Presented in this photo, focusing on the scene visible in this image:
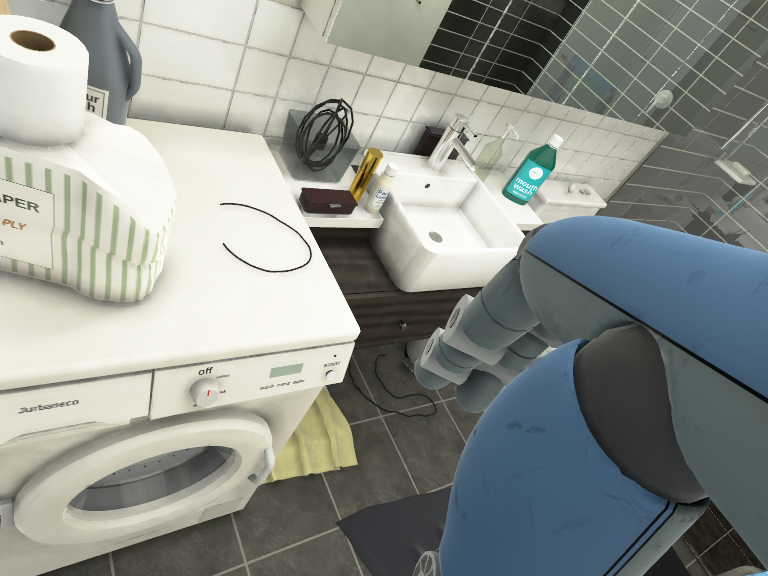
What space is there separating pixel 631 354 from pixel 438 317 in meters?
1.372

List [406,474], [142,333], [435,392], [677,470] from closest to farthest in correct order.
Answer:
[677,470]
[142,333]
[406,474]
[435,392]

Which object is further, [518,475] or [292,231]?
[292,231]

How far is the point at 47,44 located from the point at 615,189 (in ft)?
7.195

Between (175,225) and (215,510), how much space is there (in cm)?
81.7

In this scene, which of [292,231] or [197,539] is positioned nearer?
[292,231]

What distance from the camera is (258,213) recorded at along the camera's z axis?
1.011 meters

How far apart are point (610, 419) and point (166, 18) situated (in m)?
1.105

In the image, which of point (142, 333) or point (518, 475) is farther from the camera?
point (142, 333)

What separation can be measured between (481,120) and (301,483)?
48.33 inches

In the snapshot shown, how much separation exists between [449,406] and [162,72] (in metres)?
1.536

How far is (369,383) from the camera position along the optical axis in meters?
1.965

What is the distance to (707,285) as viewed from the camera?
10.0 centimetres

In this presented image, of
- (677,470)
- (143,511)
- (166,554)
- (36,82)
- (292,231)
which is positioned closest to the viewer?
(677,470)

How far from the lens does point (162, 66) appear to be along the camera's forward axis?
1.029 m

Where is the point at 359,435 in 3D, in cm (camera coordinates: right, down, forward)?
(-8.5, 50.9, 179.2)

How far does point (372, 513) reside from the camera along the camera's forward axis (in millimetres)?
1617

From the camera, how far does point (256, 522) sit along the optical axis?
1454mm

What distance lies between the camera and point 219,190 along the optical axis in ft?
3.300

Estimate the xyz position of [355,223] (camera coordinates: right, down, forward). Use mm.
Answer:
(-68, -154, 1243)

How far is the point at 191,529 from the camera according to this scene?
4.501ft

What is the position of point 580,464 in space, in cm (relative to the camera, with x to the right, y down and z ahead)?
(4.0, 3.6, 10.6)

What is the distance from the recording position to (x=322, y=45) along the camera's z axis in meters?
1.144
